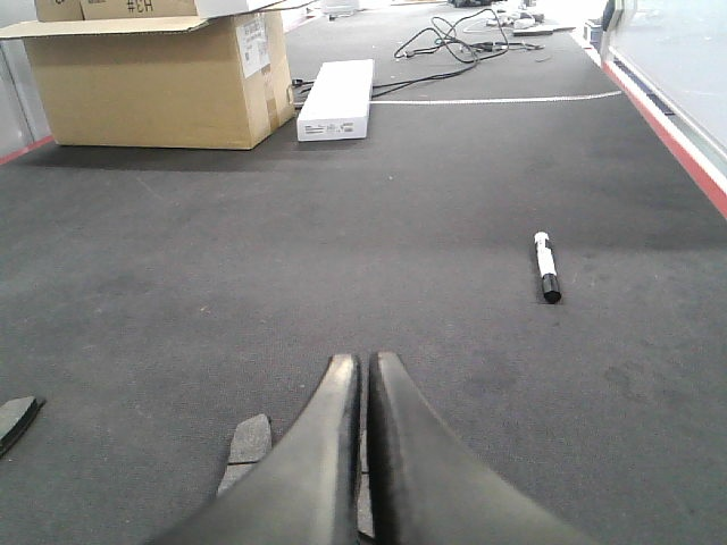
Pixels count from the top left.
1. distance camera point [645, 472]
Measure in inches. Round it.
16 inches, roughly.
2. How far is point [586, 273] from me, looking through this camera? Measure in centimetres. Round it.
The depth is 64 centimetres.
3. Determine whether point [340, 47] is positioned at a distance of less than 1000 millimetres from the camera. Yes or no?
no
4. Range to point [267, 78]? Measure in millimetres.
About 1163 millimetres from the camera.
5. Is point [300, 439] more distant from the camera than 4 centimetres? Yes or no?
yes
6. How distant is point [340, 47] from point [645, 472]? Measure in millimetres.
roughly 2085 millimetres
